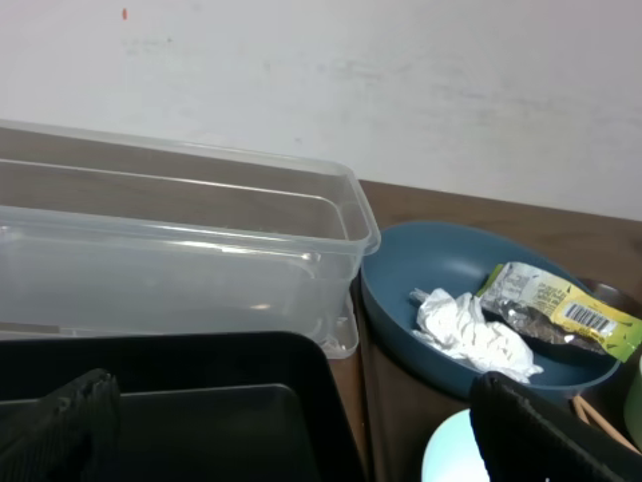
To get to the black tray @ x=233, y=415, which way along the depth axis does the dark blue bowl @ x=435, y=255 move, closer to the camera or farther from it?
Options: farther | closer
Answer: closer
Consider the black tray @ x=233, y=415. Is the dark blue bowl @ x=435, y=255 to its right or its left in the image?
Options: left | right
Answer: right
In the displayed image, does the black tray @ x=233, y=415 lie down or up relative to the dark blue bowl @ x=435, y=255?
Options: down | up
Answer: down
